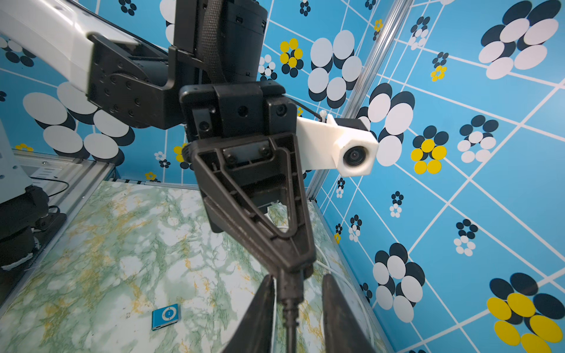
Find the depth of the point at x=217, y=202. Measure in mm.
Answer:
105 millimeters from the camera.
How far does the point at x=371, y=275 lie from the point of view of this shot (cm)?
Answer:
Approximately 60.3 centimeters.
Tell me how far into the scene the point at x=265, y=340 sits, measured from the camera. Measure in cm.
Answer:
6.7 centimeters, roughly.
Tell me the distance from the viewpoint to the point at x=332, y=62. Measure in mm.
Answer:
It's 662 millimeters away.
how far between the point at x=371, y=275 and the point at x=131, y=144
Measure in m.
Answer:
It comes to 0.822 meters.
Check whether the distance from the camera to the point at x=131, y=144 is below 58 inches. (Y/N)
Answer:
Y
